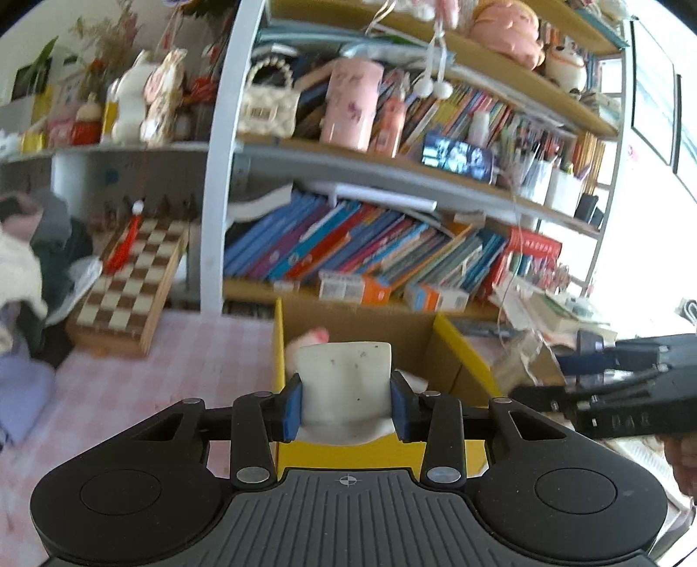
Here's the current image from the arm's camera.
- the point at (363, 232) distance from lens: 66 centimeters
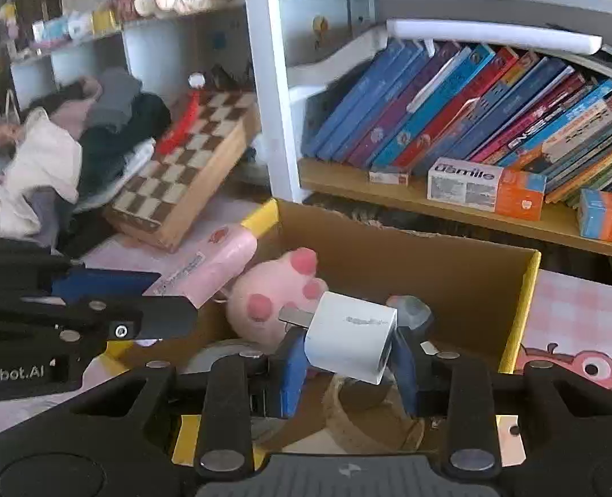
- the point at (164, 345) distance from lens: 30 centimeters
